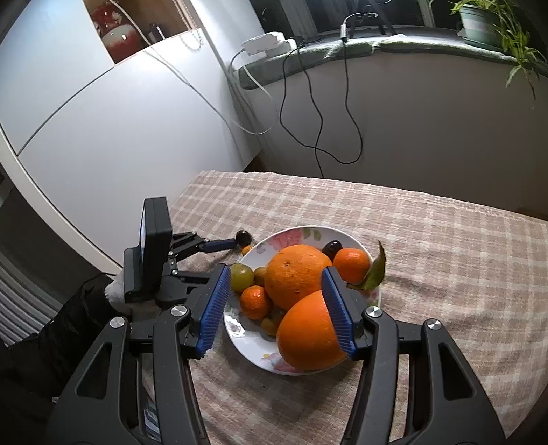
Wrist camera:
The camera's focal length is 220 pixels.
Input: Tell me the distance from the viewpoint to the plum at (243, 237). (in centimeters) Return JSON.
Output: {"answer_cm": 32.7}
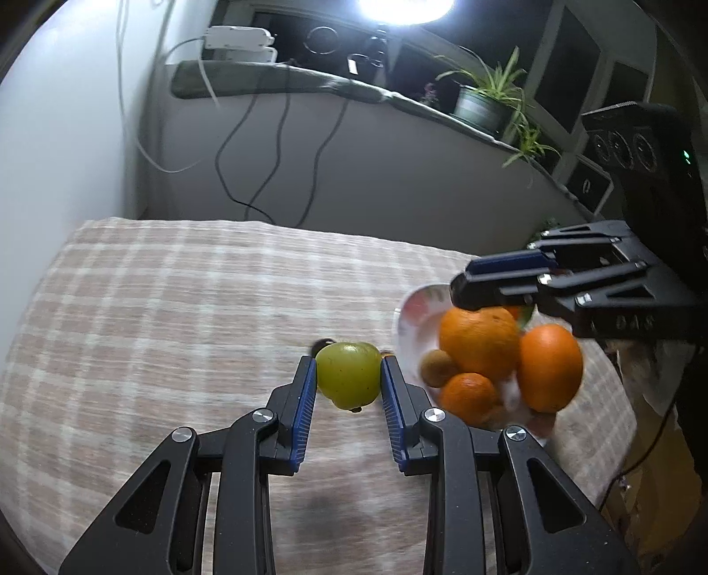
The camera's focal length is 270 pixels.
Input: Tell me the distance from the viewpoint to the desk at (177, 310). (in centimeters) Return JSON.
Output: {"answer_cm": 18.3}
